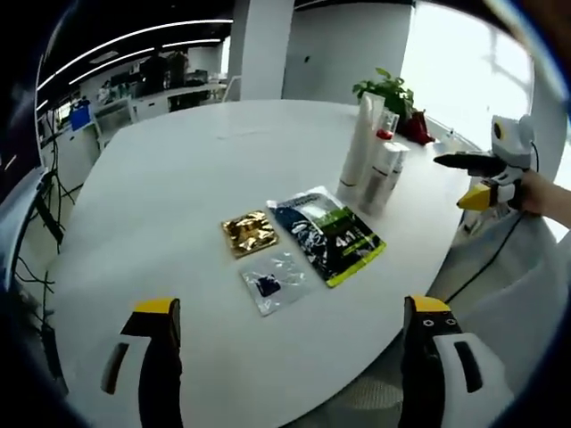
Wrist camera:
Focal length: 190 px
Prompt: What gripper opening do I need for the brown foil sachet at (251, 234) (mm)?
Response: 63 millimetres

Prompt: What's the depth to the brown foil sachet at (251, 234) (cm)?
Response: 24.9 centimetres

